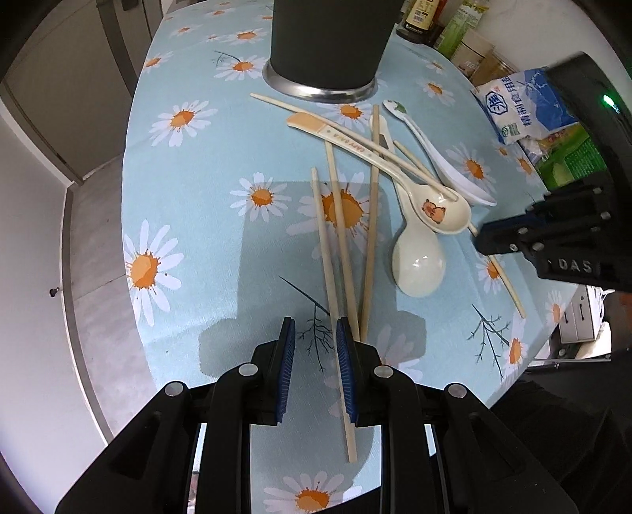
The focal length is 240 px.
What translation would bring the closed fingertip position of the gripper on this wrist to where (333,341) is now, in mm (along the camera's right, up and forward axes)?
(9, -9, 3)

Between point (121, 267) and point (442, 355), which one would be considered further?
point (121, 267)

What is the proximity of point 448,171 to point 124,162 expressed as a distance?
0.272 m

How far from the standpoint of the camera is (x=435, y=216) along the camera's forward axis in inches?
6.45

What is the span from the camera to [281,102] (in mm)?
173

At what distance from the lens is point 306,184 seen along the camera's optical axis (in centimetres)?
15.7

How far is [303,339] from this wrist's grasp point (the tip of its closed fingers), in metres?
0.010

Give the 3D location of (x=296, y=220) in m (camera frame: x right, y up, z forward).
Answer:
(-0.013, 0.027, 0.149)

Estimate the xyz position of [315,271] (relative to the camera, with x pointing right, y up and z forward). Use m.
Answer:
(-0.001, -0.004, 0.143)

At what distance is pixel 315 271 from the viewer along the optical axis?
0.469 ft

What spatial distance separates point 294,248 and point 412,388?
0.102m

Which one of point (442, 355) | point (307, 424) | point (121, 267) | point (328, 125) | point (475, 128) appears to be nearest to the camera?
point (307, 424)

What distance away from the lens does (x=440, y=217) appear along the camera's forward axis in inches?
6.41

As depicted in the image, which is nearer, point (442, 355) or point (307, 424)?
point (307, 424)

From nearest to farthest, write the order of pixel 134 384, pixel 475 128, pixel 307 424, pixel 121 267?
pixel 307 424
pixel 475 128
pixel 134 384
pixel 121 267

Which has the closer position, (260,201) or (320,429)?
(320,429)

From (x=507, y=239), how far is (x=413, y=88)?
0.208 m

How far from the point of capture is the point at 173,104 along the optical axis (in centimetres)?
16.4

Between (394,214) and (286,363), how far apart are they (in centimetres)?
12.2

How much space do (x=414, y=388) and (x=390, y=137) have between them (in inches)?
7.29

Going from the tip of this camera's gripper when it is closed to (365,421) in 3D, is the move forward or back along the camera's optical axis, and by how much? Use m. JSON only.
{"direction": "back", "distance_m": 0.066}

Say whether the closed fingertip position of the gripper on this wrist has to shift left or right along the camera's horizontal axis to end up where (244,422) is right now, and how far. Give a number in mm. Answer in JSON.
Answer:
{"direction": "left", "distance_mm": 21}

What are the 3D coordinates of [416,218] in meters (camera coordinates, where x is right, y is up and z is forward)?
(0.066, 0.030, 0.151)

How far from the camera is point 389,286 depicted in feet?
0.482

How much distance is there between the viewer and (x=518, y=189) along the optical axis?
20.1 centimetres

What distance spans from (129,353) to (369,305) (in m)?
1.215

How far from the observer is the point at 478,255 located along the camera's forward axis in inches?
6.49
